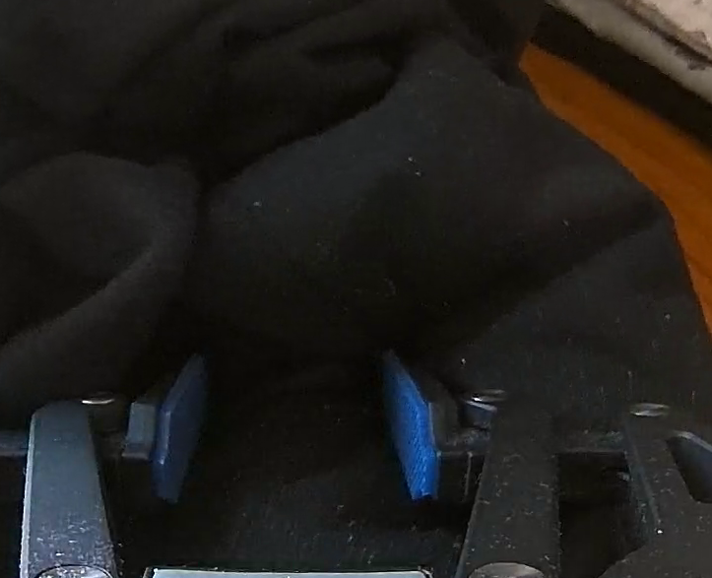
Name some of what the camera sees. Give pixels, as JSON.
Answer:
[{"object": "crumpled black garment", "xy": [179, 88]}]

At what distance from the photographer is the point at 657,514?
70mm

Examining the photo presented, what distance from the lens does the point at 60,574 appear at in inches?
2.36

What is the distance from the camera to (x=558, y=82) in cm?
34.7

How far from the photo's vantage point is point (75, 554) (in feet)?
0.21

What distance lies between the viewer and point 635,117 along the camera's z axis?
313mm

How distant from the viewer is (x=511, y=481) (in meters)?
0.08

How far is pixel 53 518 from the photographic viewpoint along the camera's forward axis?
0.07m
